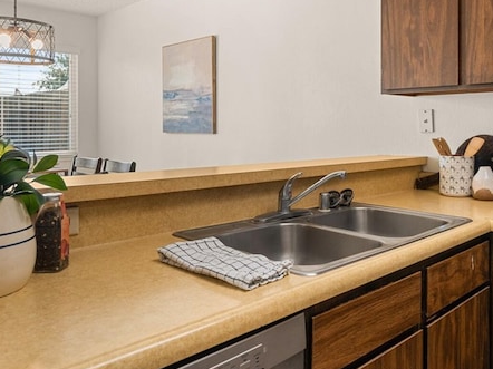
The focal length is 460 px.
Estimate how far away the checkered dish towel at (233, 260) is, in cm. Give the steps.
Edge pixels: (165, 245), (276, 281)
True span ≈ 25.0 cm
Apparent span = √((276 − 165)² + (281 − 245)²) = 117 px
Distance from the camera = focal length × true span ÷ apparent span = 460 × 25.0 ÷ 117 = 98.3 cm
